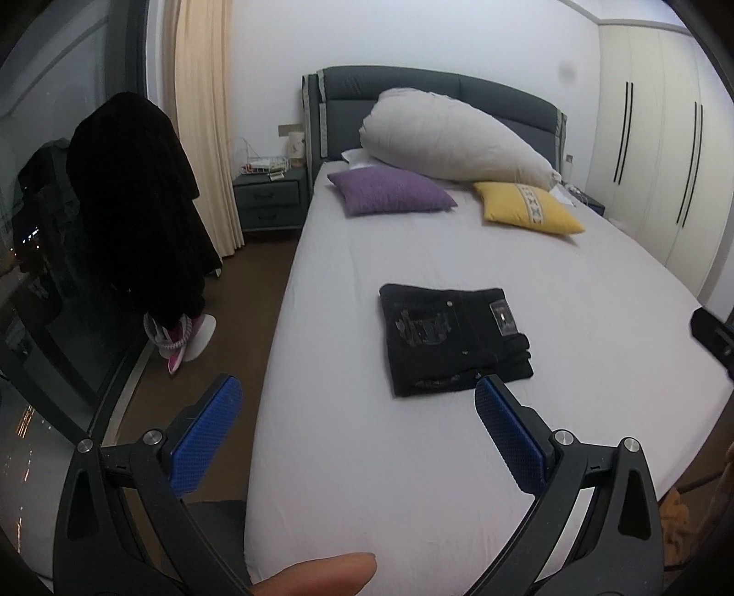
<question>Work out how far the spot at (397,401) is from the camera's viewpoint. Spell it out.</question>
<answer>Thirty-seven centimetres</answer>
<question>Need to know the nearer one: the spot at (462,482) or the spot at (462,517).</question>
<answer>The spot at (462,517)</answer>
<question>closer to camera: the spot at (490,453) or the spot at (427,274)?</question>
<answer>The spot at (490,453)</answer>
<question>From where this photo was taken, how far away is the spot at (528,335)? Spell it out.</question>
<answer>Forty-seven centimetres</answer>
